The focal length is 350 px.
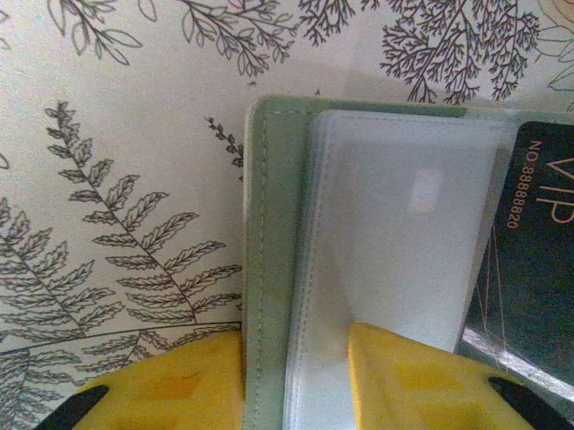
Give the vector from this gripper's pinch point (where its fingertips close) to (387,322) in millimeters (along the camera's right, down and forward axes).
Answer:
(26, -4, 4)

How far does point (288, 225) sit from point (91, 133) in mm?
46

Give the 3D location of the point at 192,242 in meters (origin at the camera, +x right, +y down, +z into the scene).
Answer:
(-0.023, 0.006, 0.082)

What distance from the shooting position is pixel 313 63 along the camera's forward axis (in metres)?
0.079

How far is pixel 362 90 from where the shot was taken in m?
0.084

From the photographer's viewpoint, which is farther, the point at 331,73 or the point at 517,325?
the point at 517,325

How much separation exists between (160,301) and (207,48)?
0.058 meters

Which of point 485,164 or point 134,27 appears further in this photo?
point 485,164

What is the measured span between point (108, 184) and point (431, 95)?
0.081 m

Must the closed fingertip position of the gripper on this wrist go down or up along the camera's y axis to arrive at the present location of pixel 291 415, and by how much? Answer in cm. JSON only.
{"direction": "down", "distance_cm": 2.2}

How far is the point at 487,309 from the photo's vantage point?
0.106 m

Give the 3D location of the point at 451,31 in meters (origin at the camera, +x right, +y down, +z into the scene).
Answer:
(0.041, -0.046, 0.087)

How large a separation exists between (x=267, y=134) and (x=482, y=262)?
0.241 feet

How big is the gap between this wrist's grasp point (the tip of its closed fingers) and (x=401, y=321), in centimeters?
3.1

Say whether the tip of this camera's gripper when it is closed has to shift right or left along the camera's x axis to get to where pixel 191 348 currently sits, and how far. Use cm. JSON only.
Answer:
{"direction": "left", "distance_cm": 2.4}

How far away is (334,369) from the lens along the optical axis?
97 mm

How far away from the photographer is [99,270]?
0.077m

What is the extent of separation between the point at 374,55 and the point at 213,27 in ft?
0.124

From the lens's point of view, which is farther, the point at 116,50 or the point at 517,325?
the point at 517,325

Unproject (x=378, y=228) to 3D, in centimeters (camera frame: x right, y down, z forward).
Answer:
(2.2, 0.3, 8.6)

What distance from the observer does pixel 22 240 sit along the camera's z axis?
7.1 cm

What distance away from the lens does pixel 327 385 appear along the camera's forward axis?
3.85 inches

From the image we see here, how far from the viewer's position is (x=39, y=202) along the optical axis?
70mm

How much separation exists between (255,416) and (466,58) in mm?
111

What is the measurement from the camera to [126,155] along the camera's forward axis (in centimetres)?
7.2
